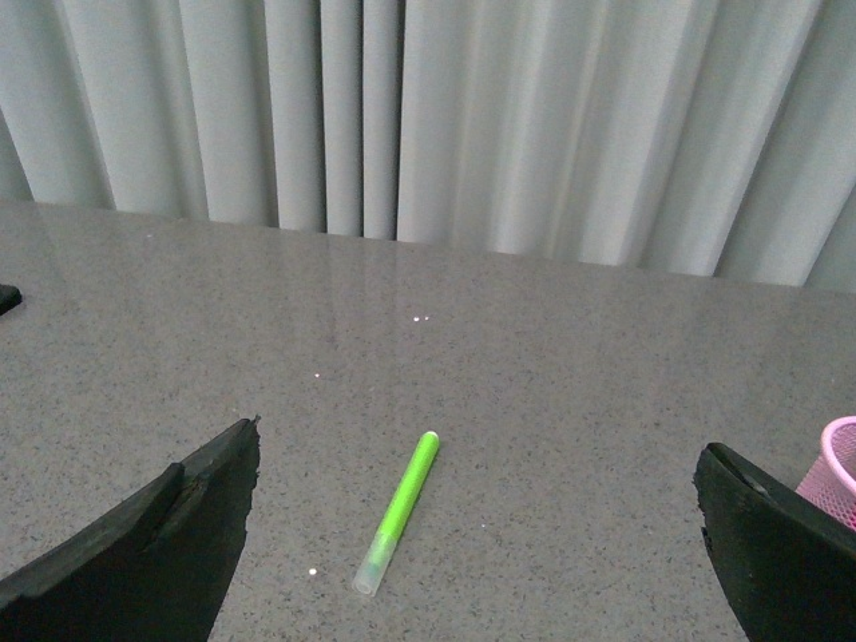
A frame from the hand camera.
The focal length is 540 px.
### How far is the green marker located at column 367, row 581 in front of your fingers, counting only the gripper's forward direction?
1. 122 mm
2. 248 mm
1

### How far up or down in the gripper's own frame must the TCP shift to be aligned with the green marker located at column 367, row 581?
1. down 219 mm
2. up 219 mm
1

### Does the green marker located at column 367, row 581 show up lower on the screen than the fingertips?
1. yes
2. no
1

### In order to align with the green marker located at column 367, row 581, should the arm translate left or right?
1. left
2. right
1

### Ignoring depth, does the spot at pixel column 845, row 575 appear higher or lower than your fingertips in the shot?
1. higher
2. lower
2

